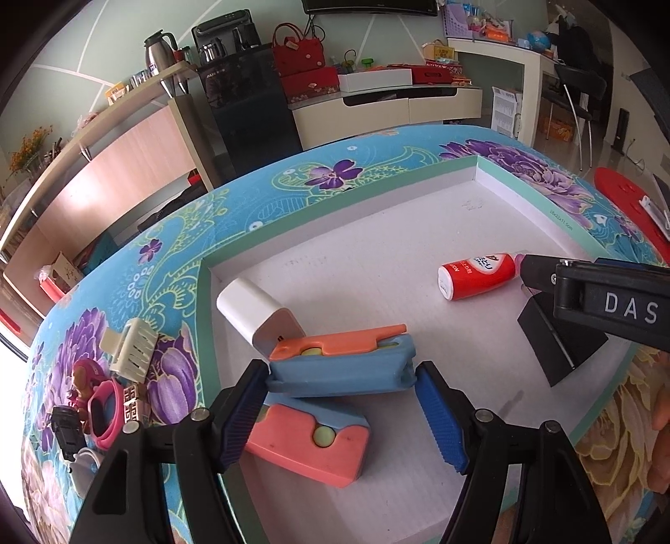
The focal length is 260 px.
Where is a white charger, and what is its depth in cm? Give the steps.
Location: (260, 314)
Opposite edges: (242, 335), (276, 300)
Size in pixels = sqrt((276 - 242)^2 + (335 - 300)^2) = 49 px
Actual size ≈ 2.5 cm
Distance = focal length * actual size / size in pixels = 260 * 2.5 / 49 = 13.3 cm
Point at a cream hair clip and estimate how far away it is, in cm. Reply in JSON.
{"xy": [132, 350], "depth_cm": 15.4}
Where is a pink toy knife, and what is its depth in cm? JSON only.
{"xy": [310, 444], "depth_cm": 10.4}
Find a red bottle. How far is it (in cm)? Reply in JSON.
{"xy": [478, 276], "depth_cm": 14.0}
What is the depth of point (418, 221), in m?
0.207
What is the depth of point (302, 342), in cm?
12.9
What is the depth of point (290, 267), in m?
0.201
